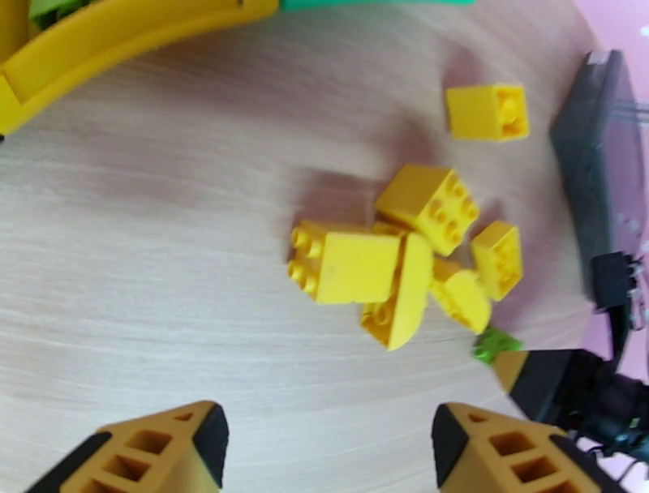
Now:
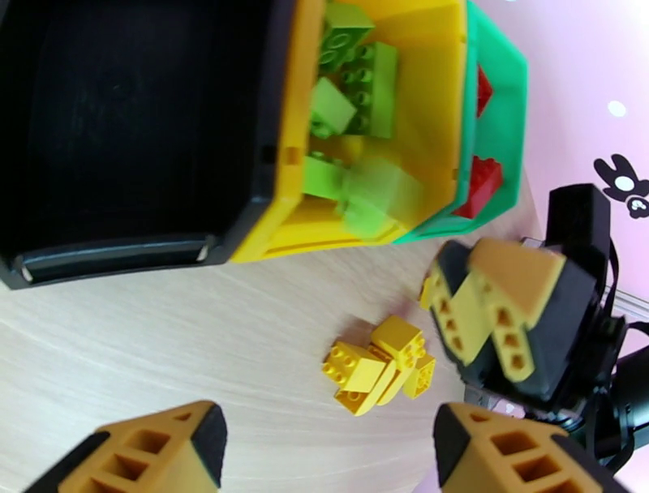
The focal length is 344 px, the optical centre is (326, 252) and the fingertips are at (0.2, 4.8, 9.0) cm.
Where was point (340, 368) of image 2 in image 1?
[307, 264]
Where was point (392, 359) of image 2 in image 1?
[410, 232]
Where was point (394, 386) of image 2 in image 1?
[445, 283]
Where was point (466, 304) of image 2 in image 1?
out of view
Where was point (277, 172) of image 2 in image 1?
out of view
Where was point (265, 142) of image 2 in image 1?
out of view
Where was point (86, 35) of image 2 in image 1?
out of view
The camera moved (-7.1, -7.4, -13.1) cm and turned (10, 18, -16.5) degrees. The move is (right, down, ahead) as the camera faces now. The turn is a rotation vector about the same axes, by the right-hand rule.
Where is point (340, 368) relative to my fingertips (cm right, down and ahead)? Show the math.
Match in image 1: (307, 264)
Lens distortion: small
Without the rotation = (307, 264) rotated by (-10, -18, 16.5) degrees = (180, 305)
Shift in x = 180 - 340 = -160 px
Pixels from centre = 180 - 326 = -146 px
Depth = (focal length × move right - pixels from centre × move ahead) / shift = (344 × (-7.1) - (-146) × (-13.1)) / (-160) = (-2442.4 - 1912.6) / (-160) = -4355 / (-160) = 27.2 cm
Right of the camera ≈ 1.2 cm
Down from the camera ≈ 9.5 cm
From the fingertips = (right, down, depth) - fingertips = (1.2, 9.5, 27.2) - (0.2, 4.8, 9.0) = (1.0, 4.7, 18.2) cm
Between the fingers? no
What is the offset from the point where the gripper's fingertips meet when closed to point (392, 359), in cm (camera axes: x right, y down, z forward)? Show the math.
Match in image 1: (410, 232)
Lens distortion: small
Without the rotation = (410, 232) rotated by (-10, -18, 16.5) degrees = (295, 301)
Shift in x = 295 - 392 = -97 px
Pixels from centre = 295 - 326 = -31 px
Depth = (focal length × move right - pixels from centre × move ahead) / shift = (344 × (-7.1) - (-31) × (-13.1)) / (-97) = (-2442.4 - 406.1) / (-97) = -2848.5 / (-97) = 29.4 cm
Right of the camera ≈ 5.9 cm
Down from the camera ≈ 9.6 cm
From the fingertips = (right, down, depth) - fingertips = (5.9, 9.6, 29.4) - (0.2, 4.8, 9.0) = (5.7, 4.8, 20.4) cm
Between the fingers? no
